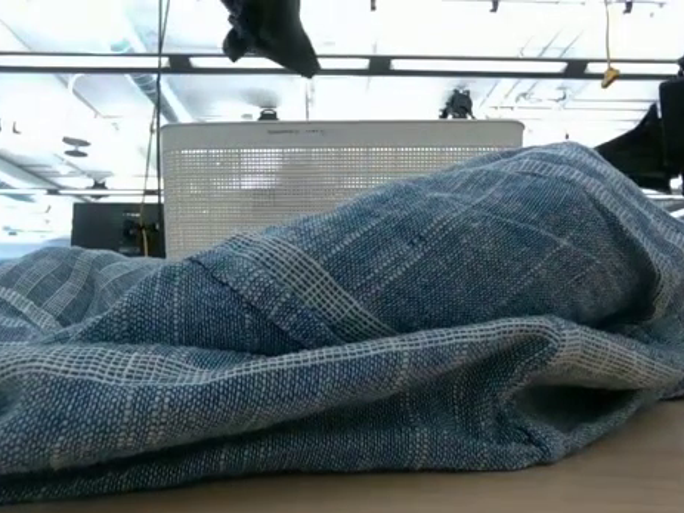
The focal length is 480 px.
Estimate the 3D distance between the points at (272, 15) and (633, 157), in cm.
36.3
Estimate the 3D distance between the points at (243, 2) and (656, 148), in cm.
40.5
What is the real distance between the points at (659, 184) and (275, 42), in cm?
40.8
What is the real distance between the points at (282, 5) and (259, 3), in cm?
3.7
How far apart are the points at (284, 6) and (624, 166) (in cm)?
35.6
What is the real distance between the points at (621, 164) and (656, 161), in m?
0.035
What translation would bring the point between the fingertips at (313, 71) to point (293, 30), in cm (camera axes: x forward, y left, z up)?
-3.4, 2.1, 3.0
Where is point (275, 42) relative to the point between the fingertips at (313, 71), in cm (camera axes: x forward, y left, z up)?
-4.0, 4.0, 1.5
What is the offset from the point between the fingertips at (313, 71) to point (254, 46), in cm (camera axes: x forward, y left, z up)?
-1.3, 6.5, 2.3
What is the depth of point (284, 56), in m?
0.545
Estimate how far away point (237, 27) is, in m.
0.566
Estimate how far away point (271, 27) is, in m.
0.495
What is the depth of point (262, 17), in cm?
52.5
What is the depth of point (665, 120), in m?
0.362
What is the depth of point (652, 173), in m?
0.408
